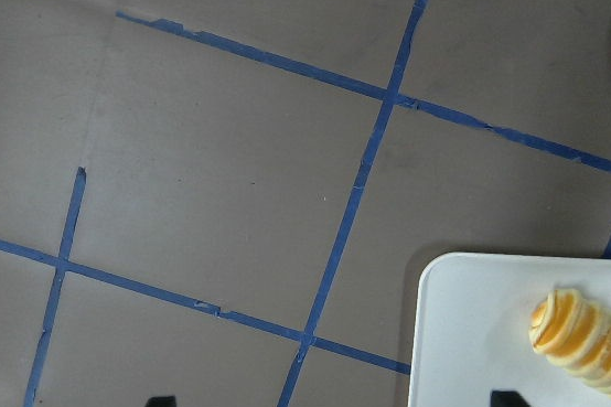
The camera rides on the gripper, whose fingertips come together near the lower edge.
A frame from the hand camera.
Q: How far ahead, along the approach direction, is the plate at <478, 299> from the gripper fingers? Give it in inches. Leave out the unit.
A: 12.2
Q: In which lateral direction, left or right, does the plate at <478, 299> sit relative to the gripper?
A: right
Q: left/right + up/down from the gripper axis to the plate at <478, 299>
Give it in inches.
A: right 6.2 and down 1.8
